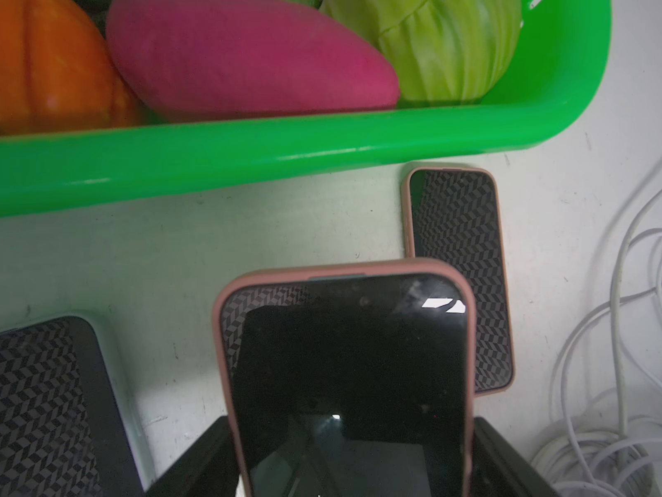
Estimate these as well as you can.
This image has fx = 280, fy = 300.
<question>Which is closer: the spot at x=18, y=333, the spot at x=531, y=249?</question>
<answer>spot at x=18, y=333</answer>
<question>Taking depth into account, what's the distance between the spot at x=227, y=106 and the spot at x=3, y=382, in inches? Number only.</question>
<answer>6.1</answer>
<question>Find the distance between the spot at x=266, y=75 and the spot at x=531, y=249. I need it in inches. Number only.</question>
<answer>9.4</answer>
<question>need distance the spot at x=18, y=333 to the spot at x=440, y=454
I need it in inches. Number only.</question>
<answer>7.2</answer>
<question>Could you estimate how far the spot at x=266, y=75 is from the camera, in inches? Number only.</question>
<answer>3.9</answer>
